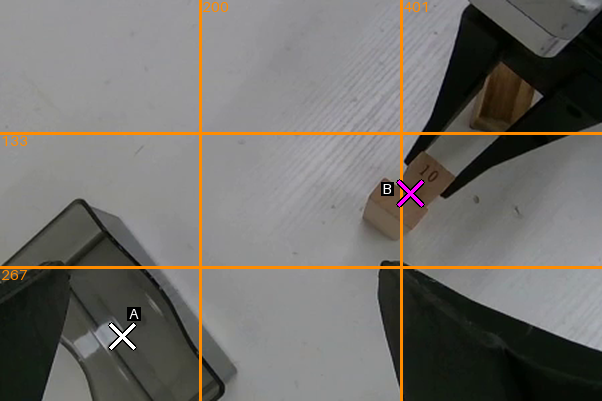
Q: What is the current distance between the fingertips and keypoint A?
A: Close to 27.2 cm.
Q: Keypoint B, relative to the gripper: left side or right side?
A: Should be right.
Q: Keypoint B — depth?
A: That's 30.9 cm.
